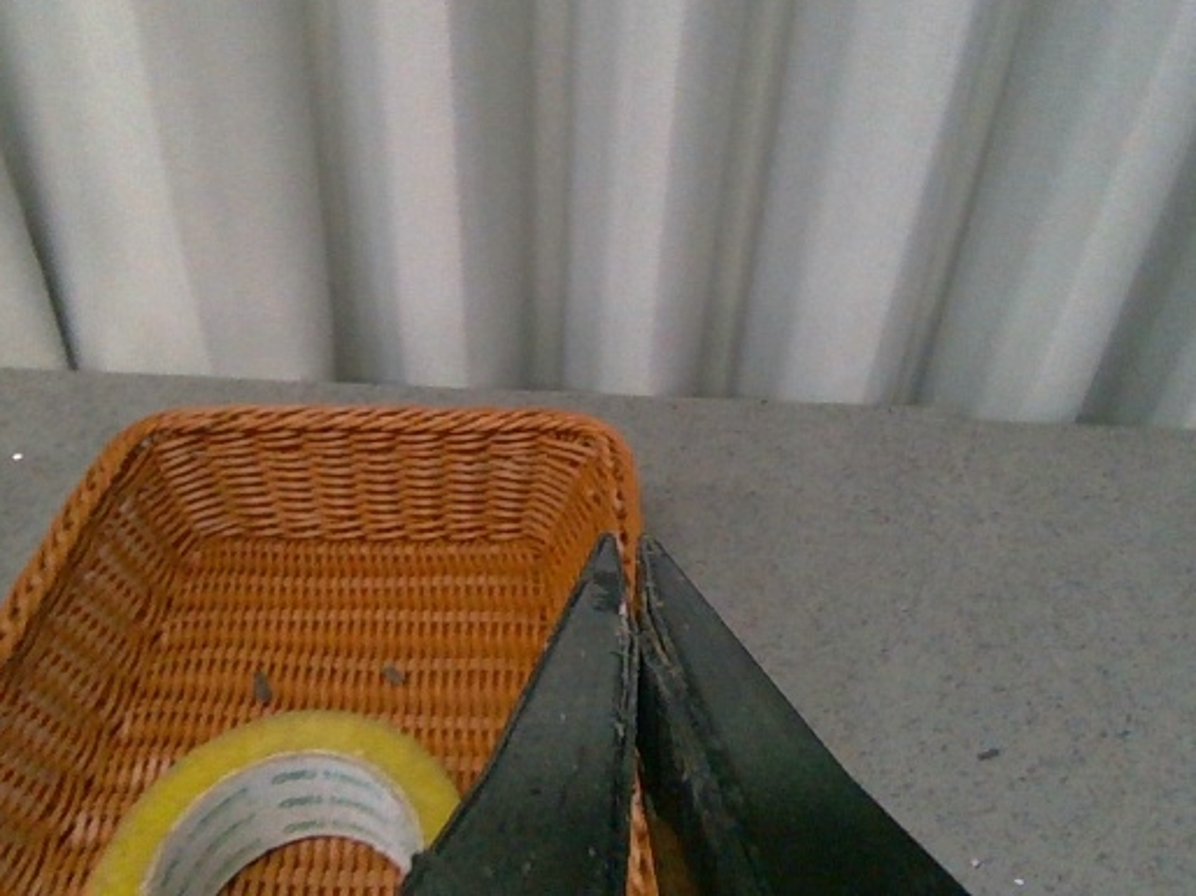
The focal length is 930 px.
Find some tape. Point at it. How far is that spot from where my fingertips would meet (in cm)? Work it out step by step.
Where the fingertips would meet: pixel (600, 556), depth ≈ 10.0 cm
Tape: pixel (285, 815), depth ≈ 31.6 cm
Ahead = object depth - fingertip depth = 31.6 - 10.0 = 21.6 cm
Right of the fingertips ≈ -9.1 cm
Down from the fingertips ≈ 13.8 cm
Distance = √(ahead² + right² + down²) = √(21.6² + (-9.1)² + 13.8²) = 27.2 cm
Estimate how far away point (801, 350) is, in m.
0.58
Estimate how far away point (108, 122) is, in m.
0.51
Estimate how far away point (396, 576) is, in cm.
43.6
